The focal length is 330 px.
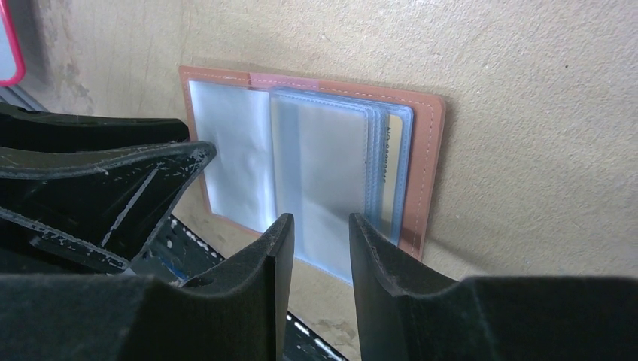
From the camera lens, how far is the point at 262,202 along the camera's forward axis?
200mm

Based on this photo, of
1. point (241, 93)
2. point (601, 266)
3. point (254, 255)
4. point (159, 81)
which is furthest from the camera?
point (159, 81)

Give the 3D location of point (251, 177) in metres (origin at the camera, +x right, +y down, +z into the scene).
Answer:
(-0.044, -0.005, 0.198)

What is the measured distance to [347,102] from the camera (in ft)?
0.471

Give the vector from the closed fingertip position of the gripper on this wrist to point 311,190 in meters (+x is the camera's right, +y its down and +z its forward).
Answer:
(-0.005, -0.013, 0.024)

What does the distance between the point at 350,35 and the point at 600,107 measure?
0.298ft

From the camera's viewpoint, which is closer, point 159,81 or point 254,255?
point 254,255

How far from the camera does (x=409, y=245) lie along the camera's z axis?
15.3 cm

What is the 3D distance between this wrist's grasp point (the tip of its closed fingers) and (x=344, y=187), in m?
0.021

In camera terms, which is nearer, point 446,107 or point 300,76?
point 446,107

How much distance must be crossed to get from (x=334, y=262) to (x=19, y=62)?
0.361m

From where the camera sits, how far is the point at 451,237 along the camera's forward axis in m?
0.142

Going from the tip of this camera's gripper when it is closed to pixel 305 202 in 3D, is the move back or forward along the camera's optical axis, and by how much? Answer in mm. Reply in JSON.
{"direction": "forward", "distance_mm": 30}

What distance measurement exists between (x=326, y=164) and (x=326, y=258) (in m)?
0.058

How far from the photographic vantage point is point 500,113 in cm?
11.5

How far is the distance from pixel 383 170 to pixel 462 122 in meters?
0.038

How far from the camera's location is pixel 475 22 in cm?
10.9

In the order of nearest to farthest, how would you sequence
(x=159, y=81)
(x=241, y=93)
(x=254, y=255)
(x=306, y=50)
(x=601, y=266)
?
(x=254, y=255), (x=601, y=266), (x=306, y=50), (x=241, y=93), (x=159, y=81)

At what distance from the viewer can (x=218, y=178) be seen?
21.8 cm

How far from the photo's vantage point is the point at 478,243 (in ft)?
0.446

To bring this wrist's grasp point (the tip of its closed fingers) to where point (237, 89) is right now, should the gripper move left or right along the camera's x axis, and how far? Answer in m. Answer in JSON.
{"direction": "left", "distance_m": 0.046}

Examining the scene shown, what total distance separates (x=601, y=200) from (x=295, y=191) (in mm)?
131

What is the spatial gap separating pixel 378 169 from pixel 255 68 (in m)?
0.086

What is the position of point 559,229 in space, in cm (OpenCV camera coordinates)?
(8.5, 1.6, 11.7)

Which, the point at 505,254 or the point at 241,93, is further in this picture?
the point at 241,93

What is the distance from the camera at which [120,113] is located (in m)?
0.275

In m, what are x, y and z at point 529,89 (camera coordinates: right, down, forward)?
(0.068, -0.032, 0.107)
